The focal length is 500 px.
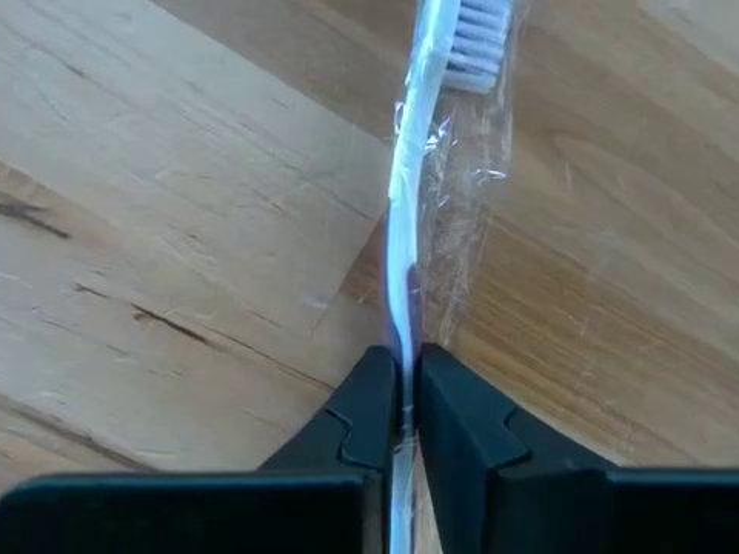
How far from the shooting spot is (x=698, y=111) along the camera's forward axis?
0.10 m

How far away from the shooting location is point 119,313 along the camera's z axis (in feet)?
0.34

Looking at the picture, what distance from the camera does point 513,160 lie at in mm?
99

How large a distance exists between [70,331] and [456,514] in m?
0.08

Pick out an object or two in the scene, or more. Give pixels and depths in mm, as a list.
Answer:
- toothbrush [411, 200]: 98 mm

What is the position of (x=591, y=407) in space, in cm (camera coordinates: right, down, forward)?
(4.7, 2.8, 10.6)

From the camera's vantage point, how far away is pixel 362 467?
0.06m

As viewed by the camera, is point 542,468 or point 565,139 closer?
point 542,468

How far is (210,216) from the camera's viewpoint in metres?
0.10

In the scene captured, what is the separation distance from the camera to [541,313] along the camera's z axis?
0.338ft

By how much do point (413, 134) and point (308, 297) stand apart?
39mm

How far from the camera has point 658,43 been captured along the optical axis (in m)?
0.10

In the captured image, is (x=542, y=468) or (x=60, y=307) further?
(x=60, y=307)

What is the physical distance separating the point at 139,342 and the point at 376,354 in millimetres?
50

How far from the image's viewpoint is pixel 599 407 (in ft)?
0.35

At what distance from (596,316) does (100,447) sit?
109mm

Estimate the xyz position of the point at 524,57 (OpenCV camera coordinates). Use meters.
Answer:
(0.030, -0.042, 0.096)
